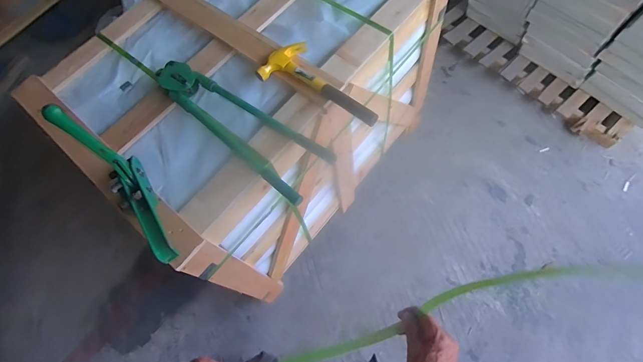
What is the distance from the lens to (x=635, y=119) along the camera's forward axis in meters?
1.53

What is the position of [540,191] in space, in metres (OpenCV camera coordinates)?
(0.934, 0.044, 1.477)

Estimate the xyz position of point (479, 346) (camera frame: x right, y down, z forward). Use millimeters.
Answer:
(601, 628, 1312)

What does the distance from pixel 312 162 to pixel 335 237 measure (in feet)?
2.22

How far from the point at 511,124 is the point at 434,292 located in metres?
0.90

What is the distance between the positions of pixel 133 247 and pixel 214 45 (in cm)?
109.7

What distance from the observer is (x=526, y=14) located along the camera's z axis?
5.191 feet

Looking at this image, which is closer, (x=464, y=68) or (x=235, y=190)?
(x=235, y=190)

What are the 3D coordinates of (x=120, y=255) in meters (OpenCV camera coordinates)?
(-0.948, 0.351, 1.631)

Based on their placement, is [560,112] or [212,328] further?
[560,112]

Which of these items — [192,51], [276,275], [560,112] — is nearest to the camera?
[192,51]

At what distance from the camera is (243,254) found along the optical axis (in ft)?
3.28

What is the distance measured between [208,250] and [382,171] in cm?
102.4

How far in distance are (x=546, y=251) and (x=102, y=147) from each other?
1.57m

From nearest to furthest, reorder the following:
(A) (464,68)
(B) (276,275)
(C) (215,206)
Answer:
(C) (215,206), (B) (276,275), (A) (464,68)

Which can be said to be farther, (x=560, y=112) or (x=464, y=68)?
(x=464, y=68)

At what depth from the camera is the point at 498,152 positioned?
1.60m

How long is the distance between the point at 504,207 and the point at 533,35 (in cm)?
84.3

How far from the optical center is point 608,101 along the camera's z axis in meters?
1.57

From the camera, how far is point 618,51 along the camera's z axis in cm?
141.9

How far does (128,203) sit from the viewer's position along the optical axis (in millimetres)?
726

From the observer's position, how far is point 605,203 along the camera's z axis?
4.891ft

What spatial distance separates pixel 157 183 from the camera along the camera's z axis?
32.23 inches
